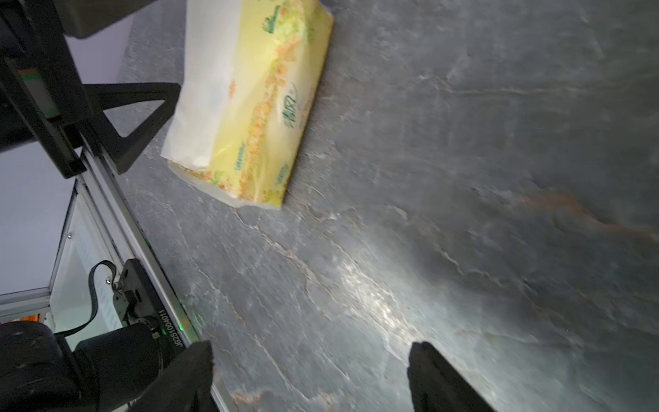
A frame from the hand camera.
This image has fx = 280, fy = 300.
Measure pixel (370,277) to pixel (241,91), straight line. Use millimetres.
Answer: 126 mm.
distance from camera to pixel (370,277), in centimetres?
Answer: 16.3 cm.
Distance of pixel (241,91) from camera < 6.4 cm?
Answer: No.
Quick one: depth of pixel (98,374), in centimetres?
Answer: 21.2 cm.
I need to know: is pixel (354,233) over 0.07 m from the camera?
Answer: Yes.
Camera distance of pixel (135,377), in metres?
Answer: 0.231 m.
